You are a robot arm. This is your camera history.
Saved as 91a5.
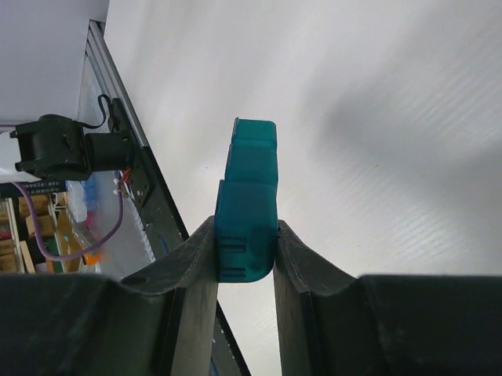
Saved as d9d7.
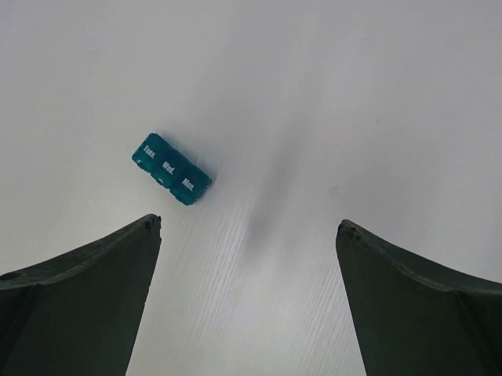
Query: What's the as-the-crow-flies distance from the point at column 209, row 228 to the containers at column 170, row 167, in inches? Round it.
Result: Approx. 3 in
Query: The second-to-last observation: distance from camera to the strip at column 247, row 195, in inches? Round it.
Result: Approx. 5 in
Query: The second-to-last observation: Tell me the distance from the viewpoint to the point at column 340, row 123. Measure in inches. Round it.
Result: Approx. 8 in
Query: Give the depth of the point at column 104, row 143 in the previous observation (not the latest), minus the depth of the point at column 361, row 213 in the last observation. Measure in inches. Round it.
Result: 6 in
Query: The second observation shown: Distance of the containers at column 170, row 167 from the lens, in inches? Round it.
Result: Approx. 13 in
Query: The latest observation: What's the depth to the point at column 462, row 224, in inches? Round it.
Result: Approx. 12 in
